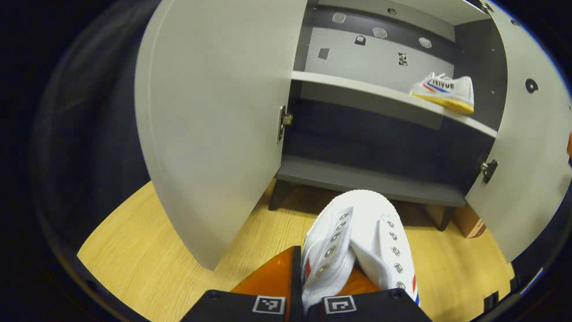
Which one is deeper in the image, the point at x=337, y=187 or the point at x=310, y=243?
point at x=337, y=187
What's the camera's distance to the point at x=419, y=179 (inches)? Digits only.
13.2
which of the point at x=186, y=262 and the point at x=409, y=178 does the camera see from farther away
point at x=409, y=178
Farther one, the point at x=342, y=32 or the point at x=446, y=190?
point at x=342, y=32
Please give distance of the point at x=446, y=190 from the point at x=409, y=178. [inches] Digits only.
4.1
